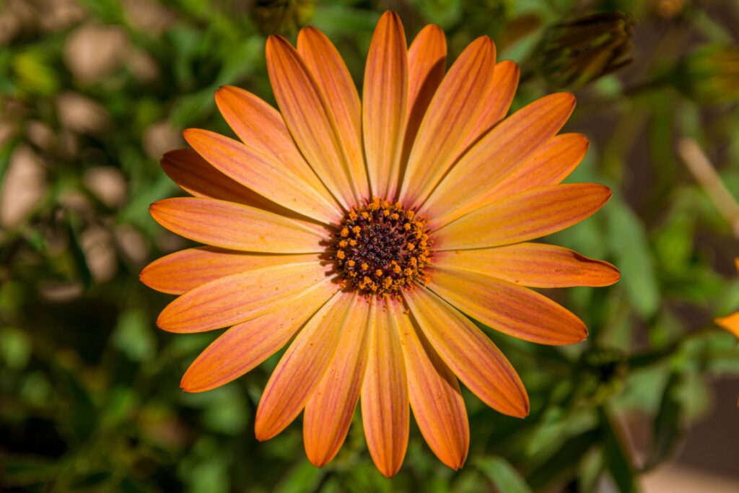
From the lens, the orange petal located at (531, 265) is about 127 mm away.
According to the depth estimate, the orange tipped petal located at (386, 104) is 129 mm from the camera.
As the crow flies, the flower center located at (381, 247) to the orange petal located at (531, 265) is 26 mm.
